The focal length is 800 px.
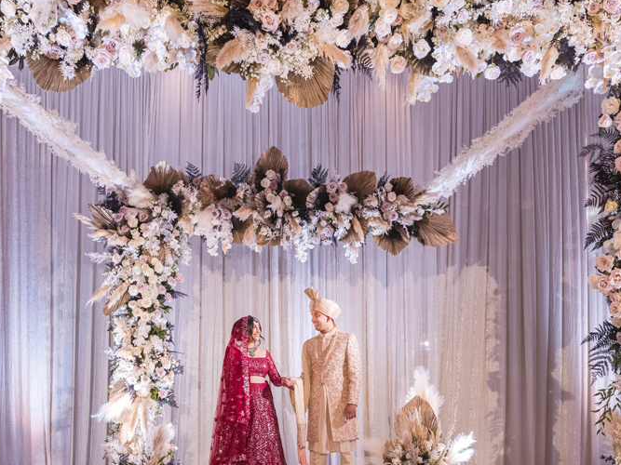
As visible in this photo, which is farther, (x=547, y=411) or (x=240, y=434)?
(x=547, y=411)

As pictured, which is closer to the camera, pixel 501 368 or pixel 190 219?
pixel 190 219

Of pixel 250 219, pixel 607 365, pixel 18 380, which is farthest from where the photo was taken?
pixel 18 380

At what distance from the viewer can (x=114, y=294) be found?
23.2 ft

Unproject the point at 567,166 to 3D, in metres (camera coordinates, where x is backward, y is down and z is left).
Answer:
(-9.04, -0.74, -2.86)

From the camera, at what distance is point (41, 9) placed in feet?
14.2

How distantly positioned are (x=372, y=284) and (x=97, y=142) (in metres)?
3.48

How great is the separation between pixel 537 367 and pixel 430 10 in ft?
17.5

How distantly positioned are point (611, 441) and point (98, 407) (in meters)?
5.41

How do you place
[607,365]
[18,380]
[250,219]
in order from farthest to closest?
[18,380]
[250,219]
[607,365]

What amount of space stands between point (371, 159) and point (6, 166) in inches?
161

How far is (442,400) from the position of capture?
26.5 ft

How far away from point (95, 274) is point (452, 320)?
3.94 m

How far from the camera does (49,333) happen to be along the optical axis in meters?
8.51

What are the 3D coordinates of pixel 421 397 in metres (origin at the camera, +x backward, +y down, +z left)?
(-8.03, 1.64, -1.10)

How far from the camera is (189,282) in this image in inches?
344

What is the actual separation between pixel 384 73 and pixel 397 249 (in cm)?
230

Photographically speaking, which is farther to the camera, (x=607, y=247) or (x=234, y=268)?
(x=234, y=268)

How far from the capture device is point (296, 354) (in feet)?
28.3

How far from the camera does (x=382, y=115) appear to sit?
9084 mm

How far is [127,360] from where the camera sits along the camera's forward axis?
23.2 feet

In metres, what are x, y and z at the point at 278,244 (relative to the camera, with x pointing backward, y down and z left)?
(-6.75, 0.10, 0.27)

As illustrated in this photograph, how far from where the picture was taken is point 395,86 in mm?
9206
